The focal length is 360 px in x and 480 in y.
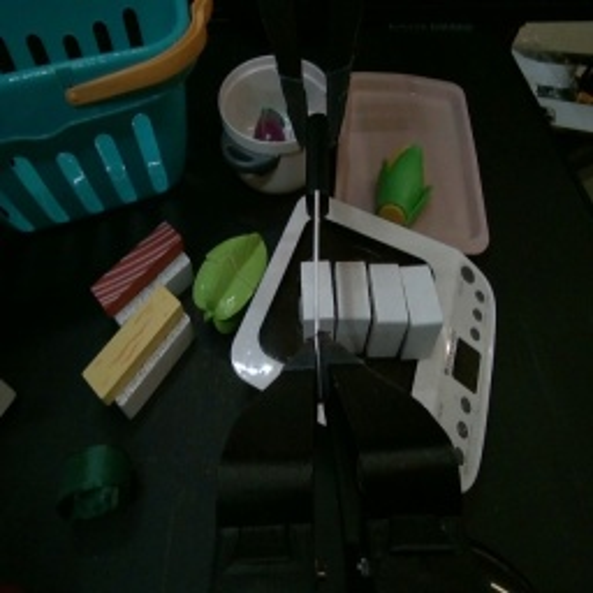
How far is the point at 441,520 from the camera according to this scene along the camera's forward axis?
0.071m

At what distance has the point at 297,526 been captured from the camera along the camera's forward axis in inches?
2.78
